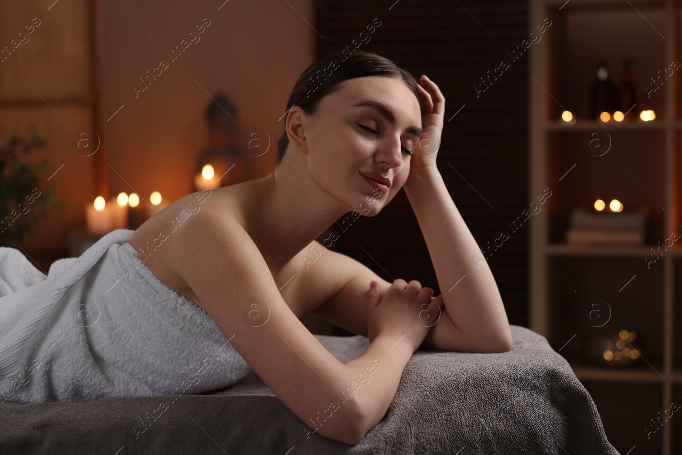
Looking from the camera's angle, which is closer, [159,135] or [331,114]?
[331,114]

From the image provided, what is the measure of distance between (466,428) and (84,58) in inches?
122

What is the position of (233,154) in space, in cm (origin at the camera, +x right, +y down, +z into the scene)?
(-60, -40, 326)

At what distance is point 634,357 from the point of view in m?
2.44

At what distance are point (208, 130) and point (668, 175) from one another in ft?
7.48

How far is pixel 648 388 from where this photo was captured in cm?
266

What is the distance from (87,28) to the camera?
324 centimetres

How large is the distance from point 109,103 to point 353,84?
267cm

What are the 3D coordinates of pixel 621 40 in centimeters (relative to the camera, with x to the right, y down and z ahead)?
(127, -84, 266)

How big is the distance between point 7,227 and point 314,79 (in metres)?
2.20

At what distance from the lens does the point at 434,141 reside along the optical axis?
1.24 meters

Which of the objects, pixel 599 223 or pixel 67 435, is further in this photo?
pixel 599 223

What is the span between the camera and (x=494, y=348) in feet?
3.70

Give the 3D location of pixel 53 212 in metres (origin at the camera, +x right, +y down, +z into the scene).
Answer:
(-1.52, -0.08, 3.13)

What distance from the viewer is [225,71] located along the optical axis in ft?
10.6

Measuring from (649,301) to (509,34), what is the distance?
1.44 metres

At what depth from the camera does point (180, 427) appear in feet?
2.82

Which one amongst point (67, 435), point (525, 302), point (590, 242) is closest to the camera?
point (67, 435)

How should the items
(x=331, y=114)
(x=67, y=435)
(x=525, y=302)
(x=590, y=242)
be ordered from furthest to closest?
(x=525, y=302) > (x=590, y=242) > (x=331, y=114) > (x=67, y=435)

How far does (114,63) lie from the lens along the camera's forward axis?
332 cm

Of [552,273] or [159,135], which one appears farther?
[159,135]

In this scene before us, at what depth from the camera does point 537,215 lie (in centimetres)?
245

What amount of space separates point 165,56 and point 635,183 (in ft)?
8.16
